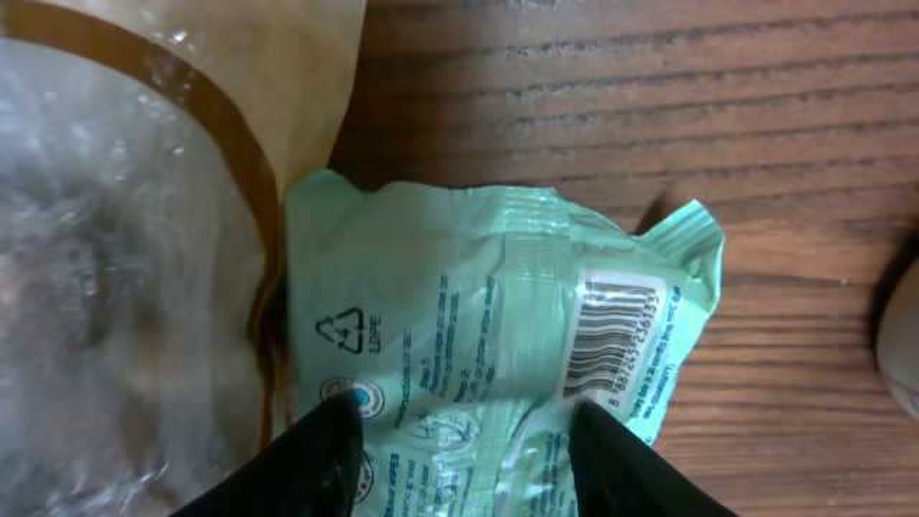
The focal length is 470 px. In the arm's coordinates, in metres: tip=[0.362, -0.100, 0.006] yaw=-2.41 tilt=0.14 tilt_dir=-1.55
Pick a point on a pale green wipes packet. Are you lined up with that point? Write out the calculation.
Pale green wipes packet: pixel (486, 309)
Where the gripper would land: (456, 424)
Gap right in the picture ≈ 0.005 m
Gap up in the picture ≈ 0.029 m
Picture right, in the arm's axes = (cos(yaw), sin(yaw)) = (cos(-2.41), sin(-2.41)) = (-0.744, -0.668)
Picture up, in the arm's axes = (-sin(yaw), cos(yaw)) = (0.668, -0.744)
Move = gap right × picture right + gap up × picture up = 0.005 × (-0.744, -0.668) + 0.029 × (0.668, -0.744) = (0.016, -0.025) m
Goal = tip + move = (0.362, -0.100) + (0.016, -0.025) = (0.378, -0.125) m
Distance to move = √(0.016² + (-0.025)²) = 0.030 m
Lined up (within 0.02 m)? 0.030 ≥ 0.02, so no
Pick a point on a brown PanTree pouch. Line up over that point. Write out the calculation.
Brown PanTree pouch: pixel (174, 98)
Where the gripper would land: (456, 424)
Gap right in the picture ≈ -0.040 m
Gap up in the picture ≈ 0.063 m
Picture right, in the arm's axes = (cos(yaw), sin(yaw)) = (cos(-2.41), sin(-2.41)) = (-0.744, -0.668)
Picture up, in the arm's axes = (-sin(yaw), cos(yaw)) = (0.668, -0.744)
Move = gap right × picture right + gap up × picture up = -0.040 × (-0.744, -0.668) + 0.063 × (0.668, -0.744) = (0.072, -0.020) m
Goal = tip + move = (0.362, -0.100) + (0.072, -0.020) = (0.434, -0.120) m
Distance to move = √(0.072² + (-0.020)²) = 0.075 m
Lined up to begin with (within 0.02 m)? 0.075 ≥ 0.02, so no
